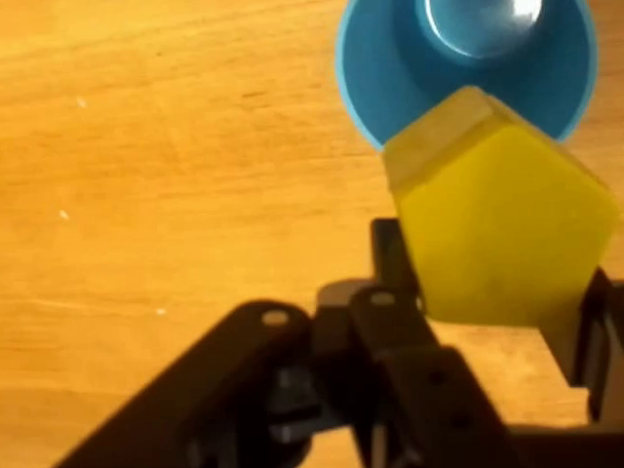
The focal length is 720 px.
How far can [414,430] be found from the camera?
8.6 cm

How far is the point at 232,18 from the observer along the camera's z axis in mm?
323

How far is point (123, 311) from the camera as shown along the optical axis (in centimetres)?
44.5

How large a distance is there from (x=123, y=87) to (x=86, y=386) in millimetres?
228

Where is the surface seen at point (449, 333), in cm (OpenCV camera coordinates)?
(7.3, 5.3, 37.7)

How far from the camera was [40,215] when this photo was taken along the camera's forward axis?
42.4 cm

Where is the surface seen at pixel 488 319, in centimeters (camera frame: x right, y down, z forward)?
(3.5, 1.7, 13.9)

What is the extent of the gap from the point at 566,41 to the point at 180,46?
0.181 metres

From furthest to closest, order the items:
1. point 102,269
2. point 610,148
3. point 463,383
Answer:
point 102,269 → point 610,148 → point 463,383

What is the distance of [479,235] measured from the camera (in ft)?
0.434

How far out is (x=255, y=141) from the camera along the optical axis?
35.3 cm

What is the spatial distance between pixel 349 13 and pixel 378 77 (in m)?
0.033

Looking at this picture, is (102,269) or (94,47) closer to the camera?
(94,47)

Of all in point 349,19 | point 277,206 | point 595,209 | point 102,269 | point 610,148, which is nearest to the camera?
point 595,209

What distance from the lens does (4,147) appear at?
1.328ft

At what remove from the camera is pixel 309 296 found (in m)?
0.395

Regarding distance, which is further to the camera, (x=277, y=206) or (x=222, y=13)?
(x=277, y=206)

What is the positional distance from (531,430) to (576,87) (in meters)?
0.150

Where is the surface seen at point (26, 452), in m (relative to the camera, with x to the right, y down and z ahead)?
(-0.214, 0.165, 0.557)

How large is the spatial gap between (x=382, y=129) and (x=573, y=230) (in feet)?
0.368

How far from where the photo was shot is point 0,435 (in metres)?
0.555
